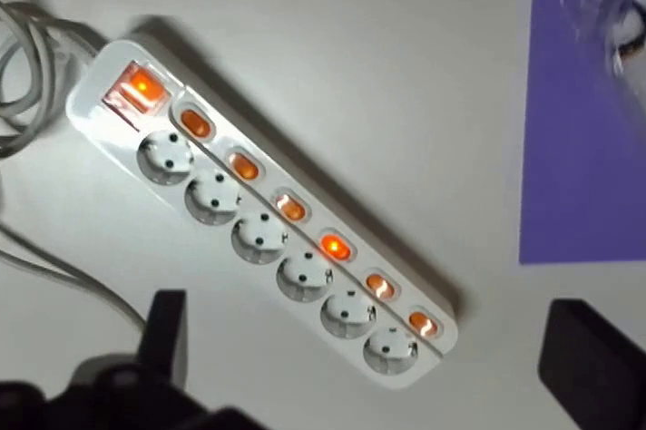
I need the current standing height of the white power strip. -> It's 1.6 in tall.
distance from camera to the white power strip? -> 18.3 in.
